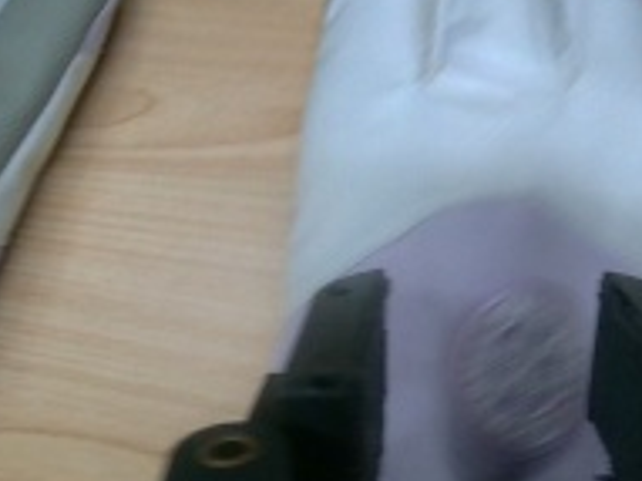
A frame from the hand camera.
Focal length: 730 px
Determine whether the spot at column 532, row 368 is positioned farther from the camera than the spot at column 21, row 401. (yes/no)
No.
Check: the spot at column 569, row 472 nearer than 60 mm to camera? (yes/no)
No.
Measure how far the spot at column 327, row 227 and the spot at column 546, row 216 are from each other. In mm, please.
Approx. 44 mm.
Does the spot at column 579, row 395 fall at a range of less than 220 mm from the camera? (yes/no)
Yes.
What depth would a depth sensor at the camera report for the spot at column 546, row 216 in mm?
Approx. 139 mm.
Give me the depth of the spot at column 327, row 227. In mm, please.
Approx. 152 mm.
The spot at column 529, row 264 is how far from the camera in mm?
Approx. 125 mm.
